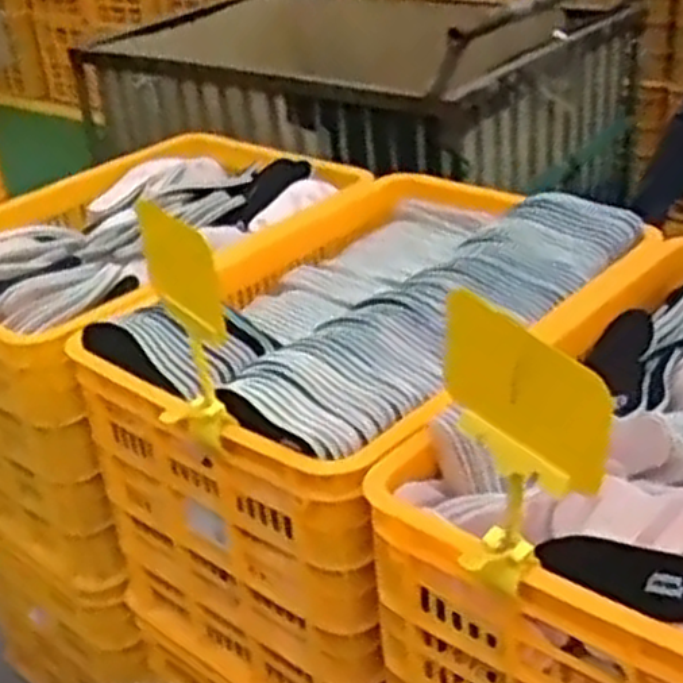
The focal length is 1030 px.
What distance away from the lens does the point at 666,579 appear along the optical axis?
2.326 feet

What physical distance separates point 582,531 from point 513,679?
0.14 metres

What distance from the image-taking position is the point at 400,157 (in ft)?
6.10

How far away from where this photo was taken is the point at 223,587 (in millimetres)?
1094

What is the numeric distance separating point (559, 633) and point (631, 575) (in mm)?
80

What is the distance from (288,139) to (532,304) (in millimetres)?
1030

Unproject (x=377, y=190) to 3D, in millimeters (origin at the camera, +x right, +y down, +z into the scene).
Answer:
(47, -201, 1405)

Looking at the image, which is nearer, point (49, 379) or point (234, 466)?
point (234, 466)

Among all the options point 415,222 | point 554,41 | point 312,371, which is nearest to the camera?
point 312,371

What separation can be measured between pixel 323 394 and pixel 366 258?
0.42m

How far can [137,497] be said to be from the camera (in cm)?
115.5

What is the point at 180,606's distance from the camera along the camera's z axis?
1.20m

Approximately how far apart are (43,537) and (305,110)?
98.3 centimetres

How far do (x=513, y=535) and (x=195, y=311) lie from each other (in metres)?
0.33

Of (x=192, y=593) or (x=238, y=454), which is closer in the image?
(x=238, y=454)

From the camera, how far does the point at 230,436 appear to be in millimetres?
929

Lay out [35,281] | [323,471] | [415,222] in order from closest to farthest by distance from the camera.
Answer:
1. [323,471]
2. [35,281]
3. [415,222]

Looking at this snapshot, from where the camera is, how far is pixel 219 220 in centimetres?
143.0

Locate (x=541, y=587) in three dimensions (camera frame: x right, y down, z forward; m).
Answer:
(0.144, 0.178, 0.743)

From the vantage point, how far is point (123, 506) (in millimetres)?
1178

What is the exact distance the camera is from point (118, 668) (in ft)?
4.49

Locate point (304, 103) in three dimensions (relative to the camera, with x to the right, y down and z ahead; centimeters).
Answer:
(-7.0, -44.0, 194.3)

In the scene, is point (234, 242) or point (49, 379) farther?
point (234, 242)
